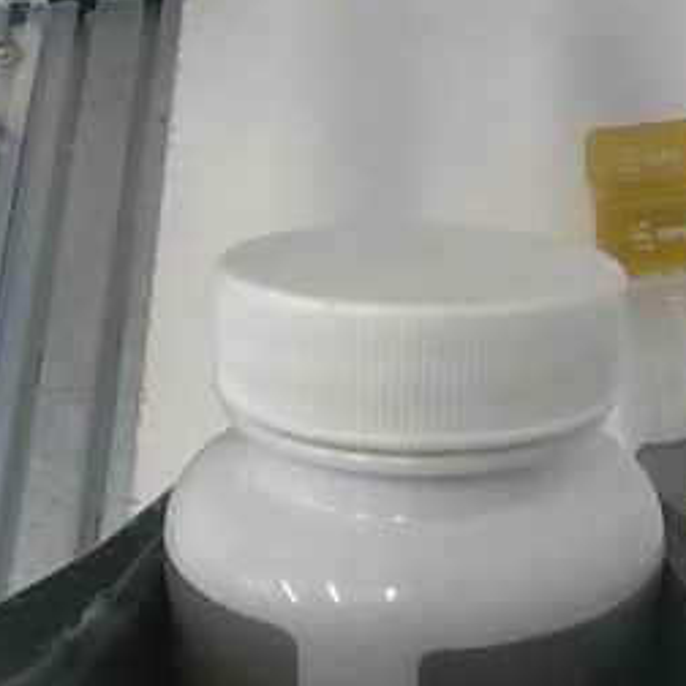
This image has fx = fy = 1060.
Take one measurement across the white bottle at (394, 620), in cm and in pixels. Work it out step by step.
Physical size ~ 4.6 cm
Edge pixels: (175, 620), (649, 620)
Apparent size = 649 - 175 = 474 px
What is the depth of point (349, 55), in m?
0.426
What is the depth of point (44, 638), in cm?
9.2
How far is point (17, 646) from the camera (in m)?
0.090
